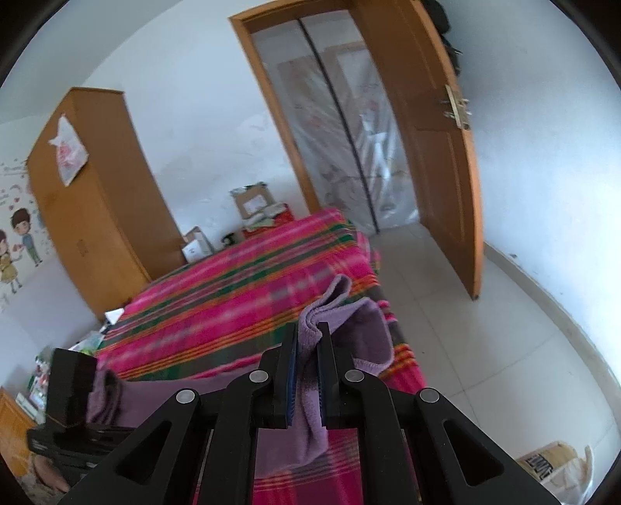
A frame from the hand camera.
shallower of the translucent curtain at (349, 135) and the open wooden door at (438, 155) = The open wooden door.
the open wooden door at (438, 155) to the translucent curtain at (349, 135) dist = 81.8 centimetres.
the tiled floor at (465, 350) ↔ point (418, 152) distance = 119.1 centimetres.
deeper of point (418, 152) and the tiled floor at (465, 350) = Point (418, 152).
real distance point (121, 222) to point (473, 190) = 172.5 centimetres.
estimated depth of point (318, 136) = 160.4 centimetres.
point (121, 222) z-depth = 102.8 centimetres.
